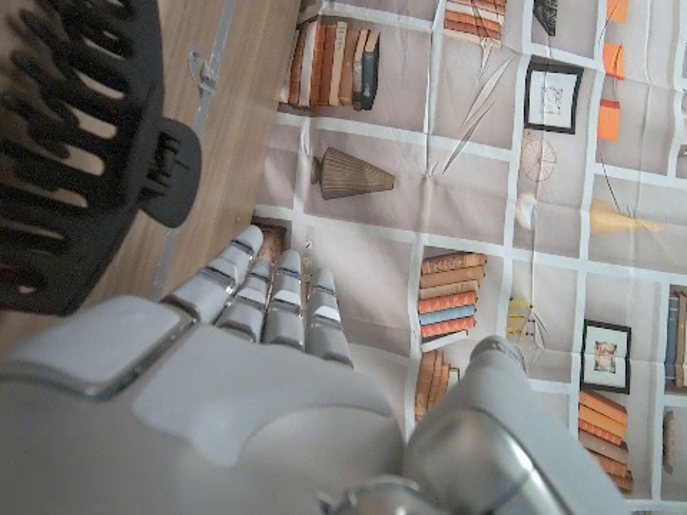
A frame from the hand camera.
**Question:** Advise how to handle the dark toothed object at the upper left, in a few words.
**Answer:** Grip it gently, avoiding bending the teeth.

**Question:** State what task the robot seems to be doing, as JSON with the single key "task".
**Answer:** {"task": "reaching toward a black hair clip"}

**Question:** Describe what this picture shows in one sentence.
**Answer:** A grey and white robotic hand is held near a black toothed clip on a wood-look surface, beside a wrinkled sheet printed with shelves of books and decorations.

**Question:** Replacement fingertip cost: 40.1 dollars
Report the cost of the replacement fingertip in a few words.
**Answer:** 40.1 dollars

**Question:** Work out whether the hair clip at (x=57, y=143) or the surface at (x=623, y=421) is the more distant one.
**Answer:** the surface at (x=623, y=421)

